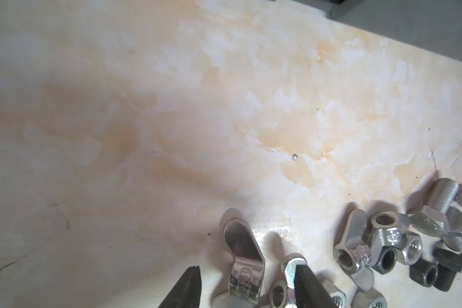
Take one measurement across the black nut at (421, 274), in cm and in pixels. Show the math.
True span ≈ 2.0 cm
Edges: (418, 283), (428, 261)
Span in the image = √((428 − 418)² + (283 − 261)²) = 24 px
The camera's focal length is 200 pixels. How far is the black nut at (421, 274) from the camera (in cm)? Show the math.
Distance = focal length × true span / span in the image = 200 × 2.0 / 24 = 16.7 cm
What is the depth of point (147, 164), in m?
0.10
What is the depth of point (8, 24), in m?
0.07
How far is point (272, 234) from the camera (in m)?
0.13
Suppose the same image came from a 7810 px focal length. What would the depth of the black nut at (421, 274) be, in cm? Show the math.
Distance = focal length × true span / span in the image = 7810 × 2.0 / 24 = 650.8 cm
